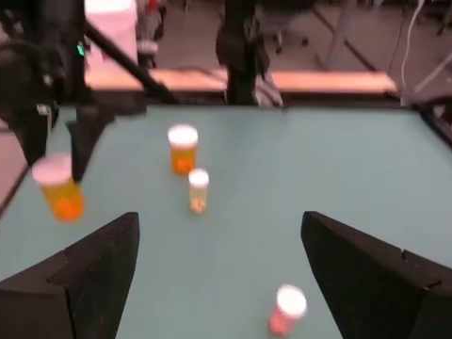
Input: I need the width of the white cap located at <52, 169>. Answer in meters.
Output: 0.041 meters
